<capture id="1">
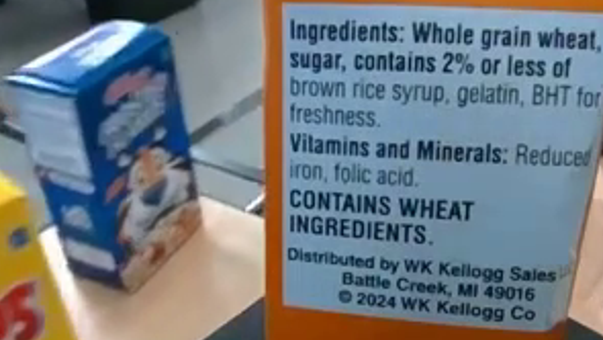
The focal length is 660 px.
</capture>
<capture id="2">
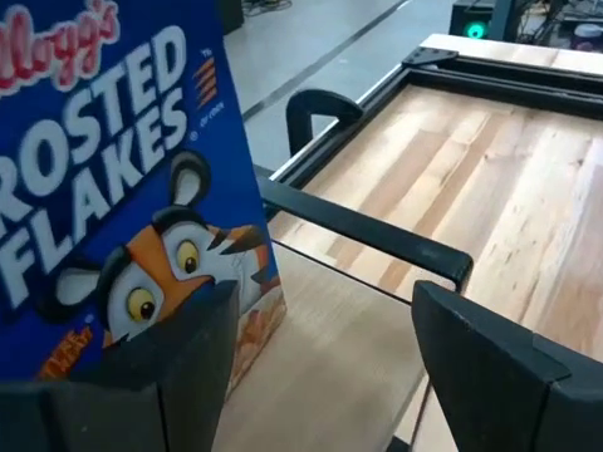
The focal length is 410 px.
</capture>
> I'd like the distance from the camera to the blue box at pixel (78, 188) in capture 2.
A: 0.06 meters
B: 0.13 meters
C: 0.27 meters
A
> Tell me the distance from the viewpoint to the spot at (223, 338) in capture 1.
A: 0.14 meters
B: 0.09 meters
B
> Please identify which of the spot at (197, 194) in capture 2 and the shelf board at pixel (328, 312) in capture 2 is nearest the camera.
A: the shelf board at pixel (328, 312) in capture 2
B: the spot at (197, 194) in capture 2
B
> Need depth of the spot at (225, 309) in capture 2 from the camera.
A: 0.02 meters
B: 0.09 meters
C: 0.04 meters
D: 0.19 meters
B
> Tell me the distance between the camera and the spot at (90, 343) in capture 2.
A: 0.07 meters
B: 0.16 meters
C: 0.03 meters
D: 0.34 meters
A
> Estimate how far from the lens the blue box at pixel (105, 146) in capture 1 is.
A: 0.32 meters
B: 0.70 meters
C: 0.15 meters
A
